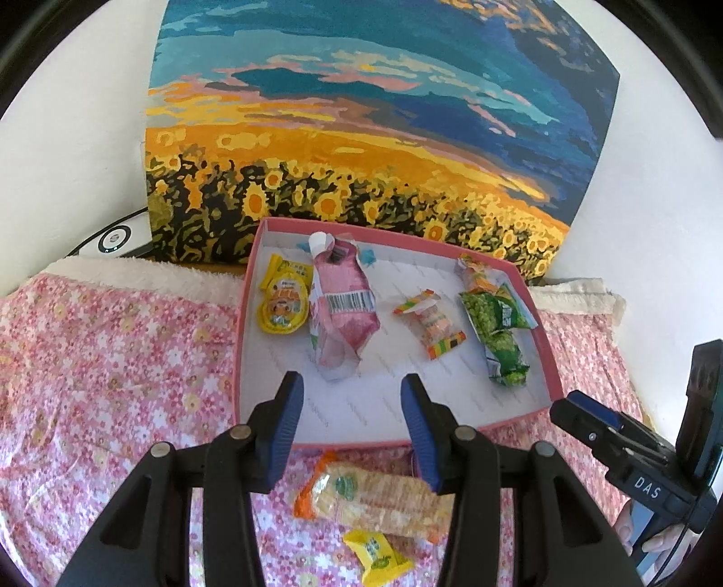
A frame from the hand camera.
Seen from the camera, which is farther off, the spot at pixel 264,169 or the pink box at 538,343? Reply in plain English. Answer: In this photo, of the spot at pixel 264,169 and the pink box at 538,343, the more distant one is the pink box at 538,343.
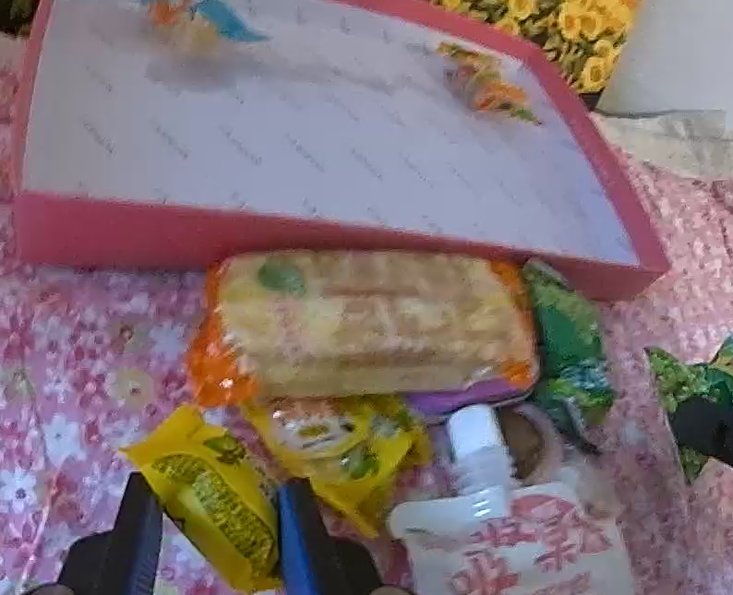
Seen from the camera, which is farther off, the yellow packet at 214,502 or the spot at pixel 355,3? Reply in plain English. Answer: In this photo, of the yellow packet at 214,502 and the spot at pixel 355,3, the more distant one is the spot at pixel 355,3.
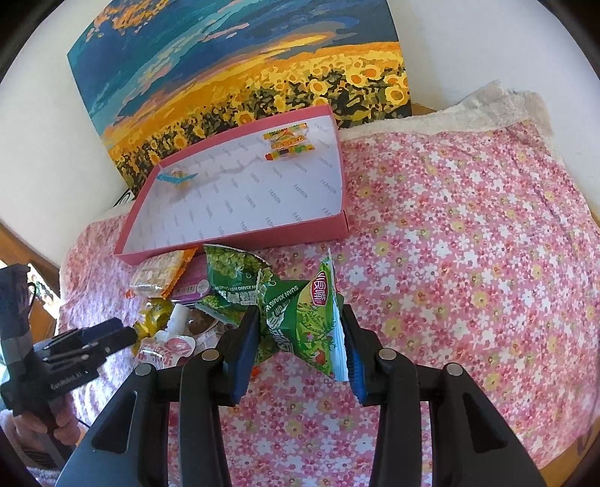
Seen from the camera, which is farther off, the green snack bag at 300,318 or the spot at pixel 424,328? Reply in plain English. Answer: In this photo, of the green snack bag at 300,318 and the spot at pixel 424,328, the more distant one is the spot at pixel 424,328.
